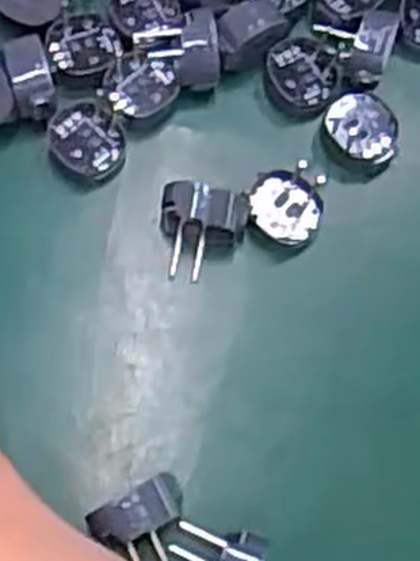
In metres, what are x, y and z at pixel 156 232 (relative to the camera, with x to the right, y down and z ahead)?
(-0.019, -0.017, 0.357)

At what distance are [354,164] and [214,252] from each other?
61 millimetres

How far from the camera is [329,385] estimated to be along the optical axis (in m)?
0.347

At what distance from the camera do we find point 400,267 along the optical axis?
1.175 ft

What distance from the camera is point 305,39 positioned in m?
0.371

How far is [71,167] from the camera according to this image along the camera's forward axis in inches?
13.95

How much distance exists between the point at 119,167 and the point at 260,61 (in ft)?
0.217

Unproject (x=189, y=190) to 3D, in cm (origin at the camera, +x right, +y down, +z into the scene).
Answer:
(-0.7, -3.1, 34.1)

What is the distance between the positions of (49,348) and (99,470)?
4.3cm

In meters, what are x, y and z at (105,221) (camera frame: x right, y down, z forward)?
(-0.037, -0.021, 0.358)

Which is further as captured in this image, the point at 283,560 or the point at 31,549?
the point at 283,560

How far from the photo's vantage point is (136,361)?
34.6cm

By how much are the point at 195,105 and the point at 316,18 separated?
57mm

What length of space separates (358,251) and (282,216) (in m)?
0.030

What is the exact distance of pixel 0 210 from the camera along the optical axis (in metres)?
0.359

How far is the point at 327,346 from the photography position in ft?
1.148

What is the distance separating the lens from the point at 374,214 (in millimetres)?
362

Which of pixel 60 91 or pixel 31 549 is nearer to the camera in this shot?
pixel 31 549

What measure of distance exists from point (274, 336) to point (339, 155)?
7.0cm

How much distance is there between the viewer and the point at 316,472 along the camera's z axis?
341 mm
